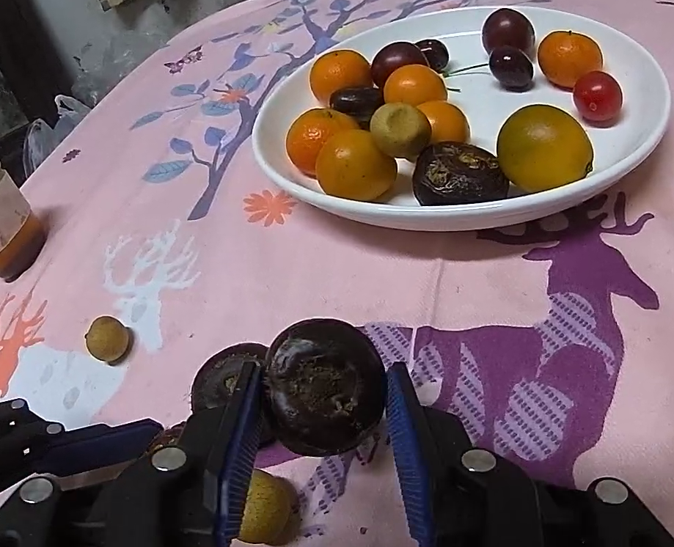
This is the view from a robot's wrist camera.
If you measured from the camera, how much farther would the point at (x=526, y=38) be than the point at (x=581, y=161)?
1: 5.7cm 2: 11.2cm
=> 2: 11.2cm
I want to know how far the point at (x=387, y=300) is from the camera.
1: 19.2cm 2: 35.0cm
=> 1: 19.2cm
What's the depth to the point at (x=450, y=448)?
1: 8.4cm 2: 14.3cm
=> 1: 8.4cm
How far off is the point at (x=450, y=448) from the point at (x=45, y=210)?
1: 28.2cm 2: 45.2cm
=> 2: 45.2cm
